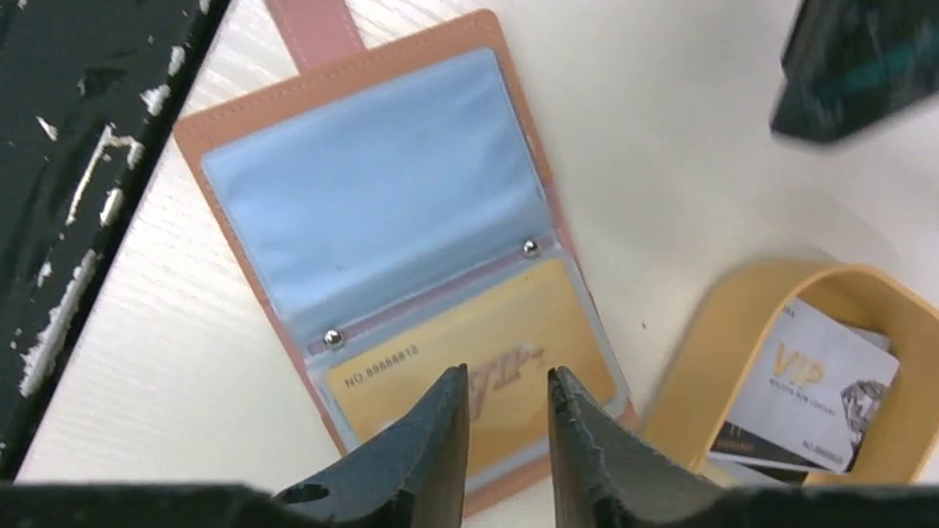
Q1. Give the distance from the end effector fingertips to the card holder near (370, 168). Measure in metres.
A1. roughly 0.084 metres

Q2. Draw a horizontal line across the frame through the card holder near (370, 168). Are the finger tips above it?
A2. No.

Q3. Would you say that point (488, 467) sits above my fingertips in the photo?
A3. No.

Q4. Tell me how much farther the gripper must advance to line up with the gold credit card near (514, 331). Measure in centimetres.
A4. About 4.2 centimetres along the axis.

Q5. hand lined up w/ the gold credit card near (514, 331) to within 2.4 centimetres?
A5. no

